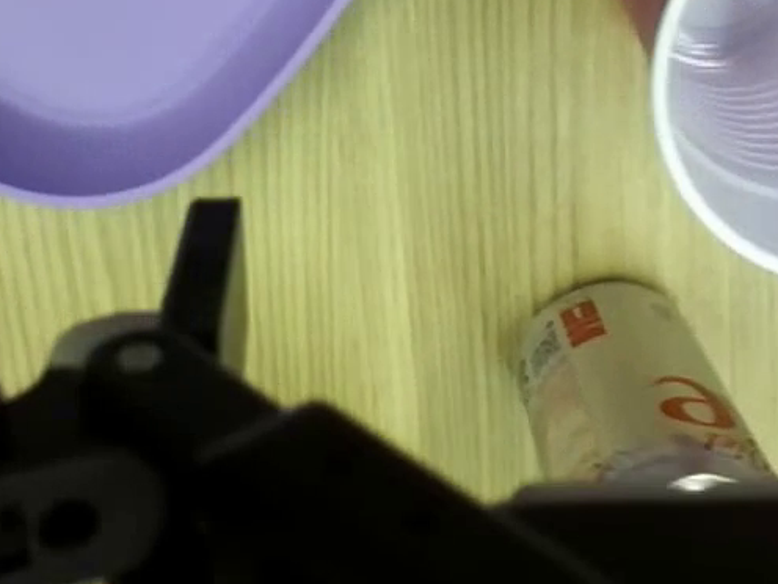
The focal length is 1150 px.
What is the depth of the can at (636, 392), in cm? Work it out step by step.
Actual size ≈ 5.4 cm
Endpoints: (530, 425), (712, 370)
Size in pixels = √((712 - 530)² + (425 - 370)²) = 190 px
Depth = focal length × actual size / size in pixels = 1150 × 5.4 / 190 = 32.7 cm
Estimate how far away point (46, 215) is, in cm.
36.4
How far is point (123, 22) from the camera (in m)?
0.344
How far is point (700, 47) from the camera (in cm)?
34.7
